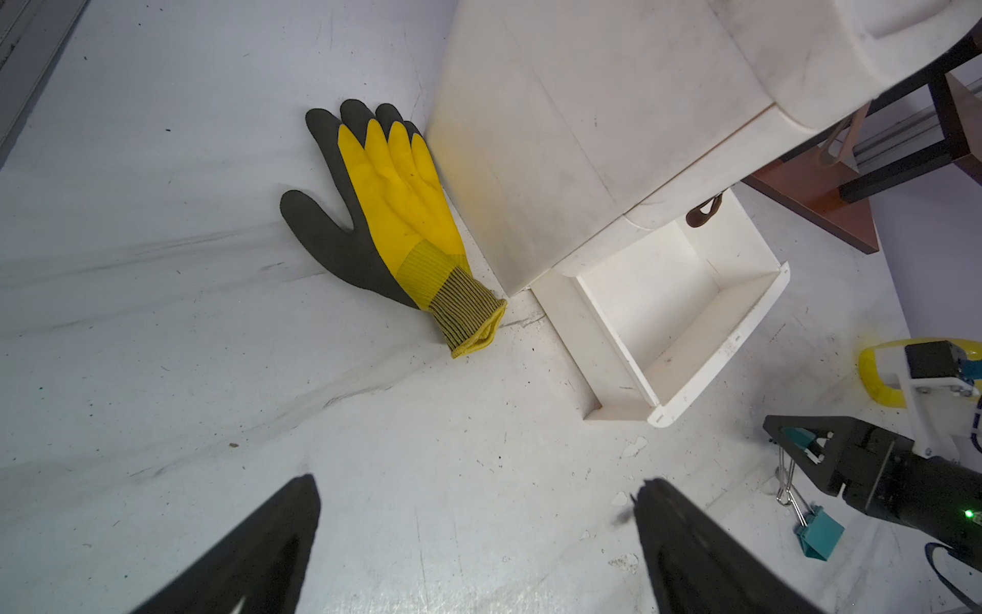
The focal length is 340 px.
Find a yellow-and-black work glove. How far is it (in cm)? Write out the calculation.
Location: (400, 257)
Opposite edges: (324, 266), (446, 203)
Span in pixels = sqrt((446 - 324)**2 + (266 - 203)**2) = 137 px
Actual span ~ 11.7 cm
Distance = focal length * actual span / span in pixels = 340 * 11.7 / 137 = 29.0 cm
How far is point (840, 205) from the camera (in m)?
0.582
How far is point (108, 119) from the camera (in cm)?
25.6
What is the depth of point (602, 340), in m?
0.283
